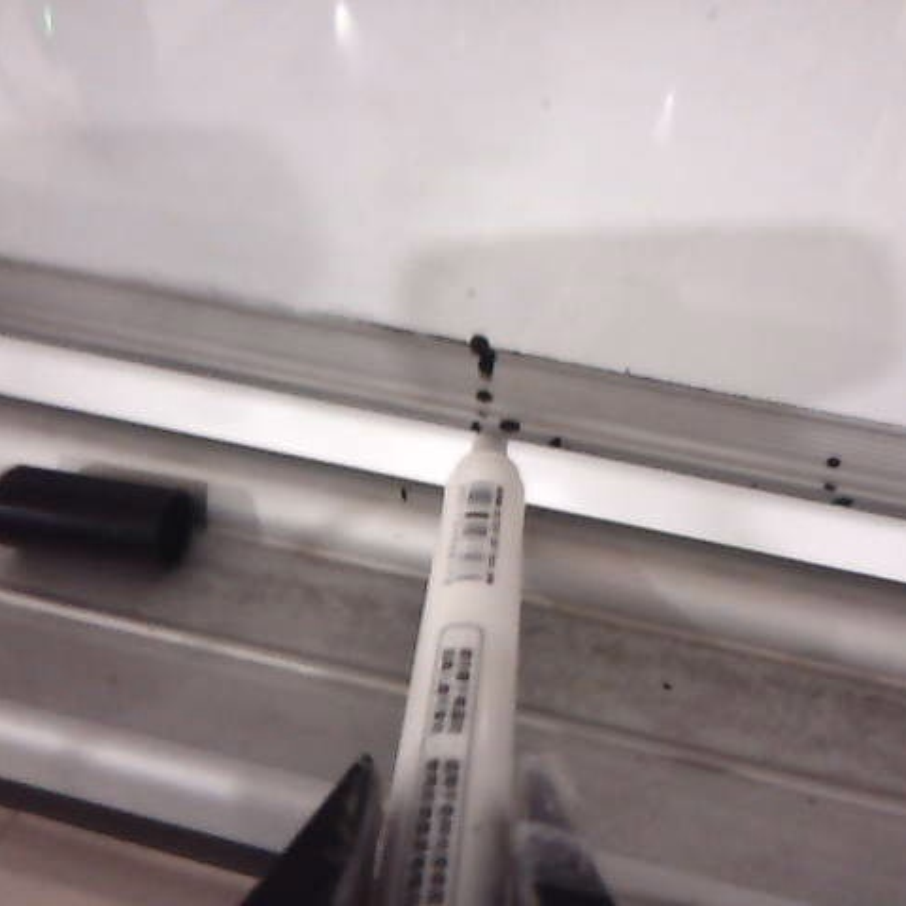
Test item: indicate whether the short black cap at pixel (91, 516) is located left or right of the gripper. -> Left
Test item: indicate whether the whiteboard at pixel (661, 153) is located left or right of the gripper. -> Right
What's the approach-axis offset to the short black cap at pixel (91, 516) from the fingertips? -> 6.3 cm
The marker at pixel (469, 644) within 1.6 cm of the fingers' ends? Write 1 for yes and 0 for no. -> 0
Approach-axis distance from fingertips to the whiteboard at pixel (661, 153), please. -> 6.7 cm
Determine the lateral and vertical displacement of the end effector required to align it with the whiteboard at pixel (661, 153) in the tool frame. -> Right 2.8 cm, up 5.3 cm
